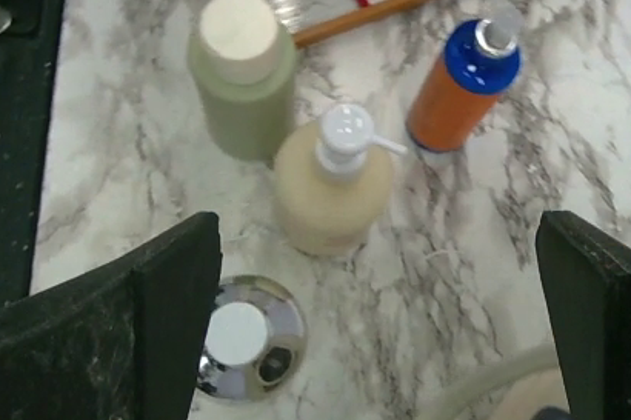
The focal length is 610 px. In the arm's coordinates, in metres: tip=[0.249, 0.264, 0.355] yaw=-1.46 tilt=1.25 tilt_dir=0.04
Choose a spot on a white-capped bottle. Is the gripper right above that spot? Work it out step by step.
White-capped bottle: at (334, 171)
Where the gripper would land: (300, 330)
Offset right in the picture ~ 0.008 m
Offset up in the picture ~ 0.077 m
Picture right, in the arm's axes = (cos(yaw), sin(yaw)) = (cos(-1.46), sin(-1.46)) = (0.111, -0.994)
Picture up, in the arm's axes = (-sin(yaw), cos(yaw)) = (0.994, 0.111)
Move = offset right * picture right + offset up * picture up = 0.008 * (0.111, -0.994) + 0.077 * (0.994, 0.111) = (0.077, 0.001) m
Goal = tip + move = (0.249, 0.264) + (0.077, 0.001) = (0.326, 0.265) m
Distance to move = sqrt(0.077**2 + 0.001**2) = 0.077 m
Lined up (within 0.02 m)? 0.077 >= 0.02, so no
